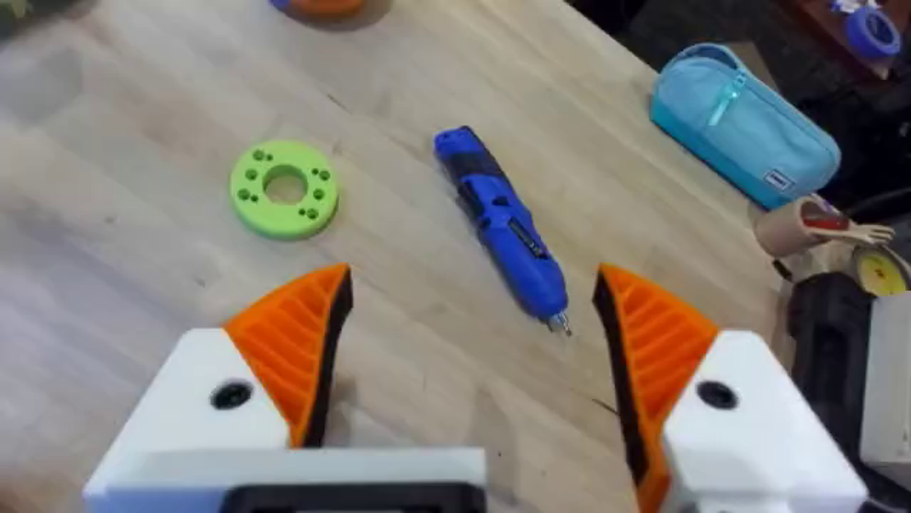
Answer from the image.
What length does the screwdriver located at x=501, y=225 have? roughly 23.0 cm
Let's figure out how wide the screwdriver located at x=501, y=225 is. roughly 5.2 cm
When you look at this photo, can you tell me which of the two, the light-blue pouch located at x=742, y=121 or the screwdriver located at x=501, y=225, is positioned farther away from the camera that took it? the light-blue pouch
